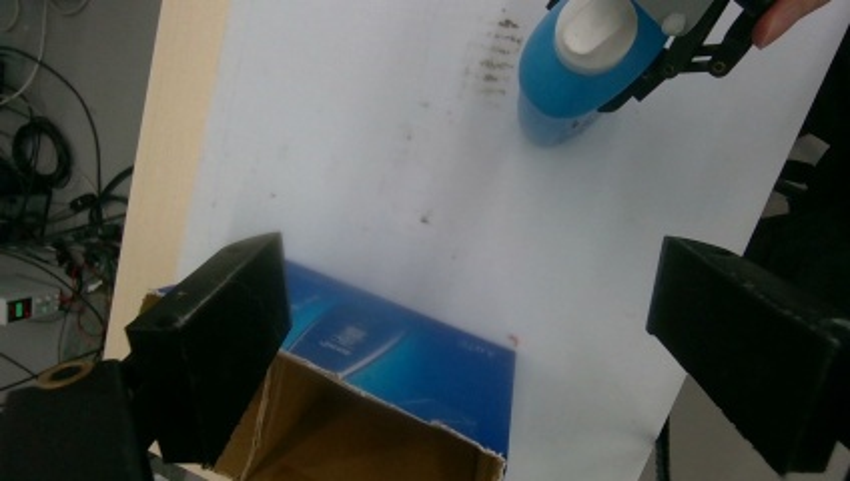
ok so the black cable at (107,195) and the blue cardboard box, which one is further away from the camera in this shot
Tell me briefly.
The black cable, I'd say.
